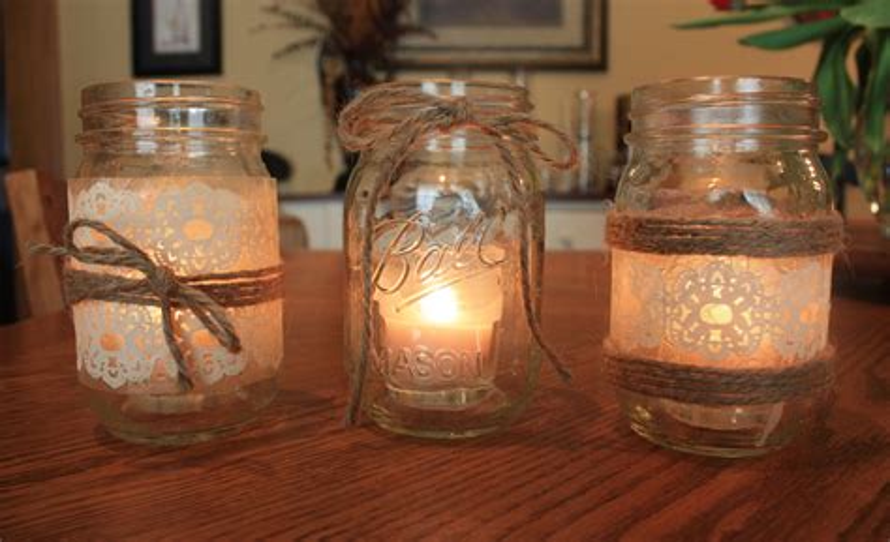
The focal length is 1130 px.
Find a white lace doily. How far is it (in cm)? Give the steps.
Position in the image: (188, 250)
Edge pixels: (149, 385), (207, 179)
Size in the image = √((207 - 149)² + (385 - 179)²) = 214 px
Actual size ≈ 7.5 cm
Depth = focal length × actual size / size in the image = 1130 × 7.5 / 214 = 39.6 cm
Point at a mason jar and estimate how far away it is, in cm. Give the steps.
Position in the image: (721, 265)
Edge pixels: (718, 452), (729, 77)
Size in the image = √((729 - 718)² + (452 - 77)²) = 375 px
Actual size ≈ 12.8 cm
Depth = focal length × actual size / size in the image = 1130 × 12.8 / 375 = 38.6 cm
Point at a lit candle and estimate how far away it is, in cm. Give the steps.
Position in the image: (442, 340)
Edge pixels: (408, 404), (481, 269)
Size in the image = √((481 - 408)² + (404 - 269)²) = 153 px
Actual size ≈ 5.7 cm
Depth = focal length × actual size / size in the image = 1130 × 5.7 / 153 = 42.1 cm
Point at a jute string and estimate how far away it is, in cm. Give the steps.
Position in the image: (395, 156)
Edge pixels: (353, 422), (447, 100)
Size in the image = √((447 - 353)² + (422 - 100)²) = 335 px
Actual size ≈ 12.0 cm
Depth = focal length × actual size / size in the image = 1130 × 12.0 / 335 = 40.5 cm
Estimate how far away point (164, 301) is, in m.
0.385
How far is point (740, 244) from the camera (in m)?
0.372
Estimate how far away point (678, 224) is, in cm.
37.6
